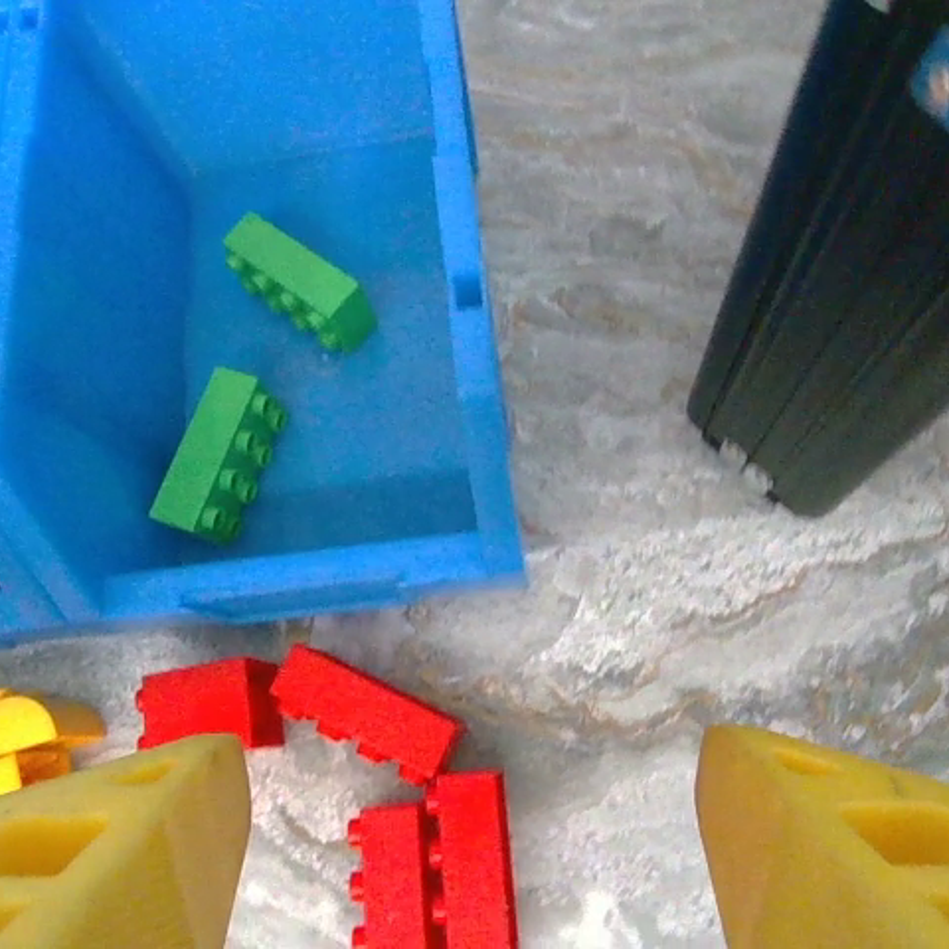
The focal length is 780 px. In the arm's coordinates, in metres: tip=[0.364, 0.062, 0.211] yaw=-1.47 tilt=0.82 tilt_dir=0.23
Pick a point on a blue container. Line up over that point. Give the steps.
Blue container: pixel (459, 297)
Going straight down, the gripper lands at: (545, 769)
Offset right in the image ≈ -0.012 m
Offset up in the image ≈ 0.120 m
Image right, in the arm's axes = (cos(yaw), sin(yaw)) = (cos(-1.47), sin(-1.47)) = (0.101, -0.995)
Image up, in the arm's axes = (-sin(yaw), cos(yaw)) = (0.995, 0.101)
Move = offset right * image right + offset up * image up = -0.012 * (0.101, -0.995) + 0.120 * (0.995, 0.101) = (0.118, 0.024) m
Goal = tip + move = (0.364, 0.062) + (0.118, 0.024) = (0.482, 0.086) m
Length of the move = sqrt(0.118^2 + 0.024^2) = 0.120 m
Lined up to begin with (within 0.02 m)? 0.120 >= 0.02, so no
